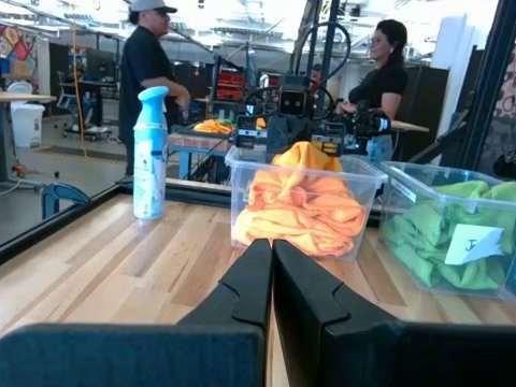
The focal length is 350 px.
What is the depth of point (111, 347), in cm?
3.4
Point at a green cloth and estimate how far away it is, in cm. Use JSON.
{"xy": [419, 230], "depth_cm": 53.7}
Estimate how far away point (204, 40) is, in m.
4.554
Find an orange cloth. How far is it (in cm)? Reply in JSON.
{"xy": [302, 210], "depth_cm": 56.1}
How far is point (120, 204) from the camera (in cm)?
72.5
